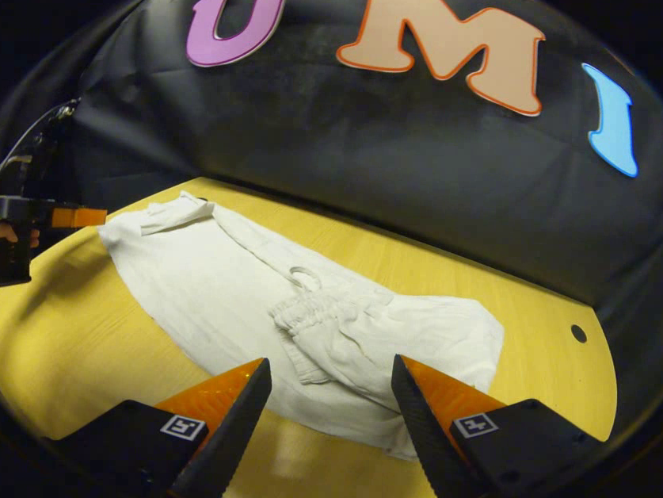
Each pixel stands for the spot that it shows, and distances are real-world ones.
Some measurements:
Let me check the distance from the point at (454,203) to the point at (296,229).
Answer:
They're about 31.4 centimetres apart.
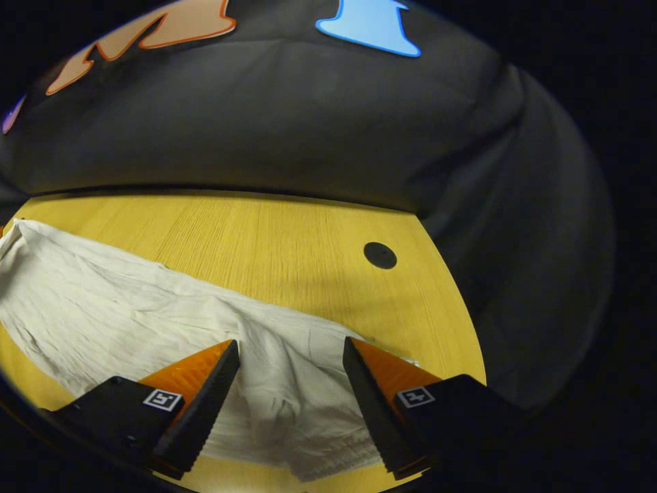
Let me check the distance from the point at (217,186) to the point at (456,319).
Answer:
They're about 42.6 centimetres apart.
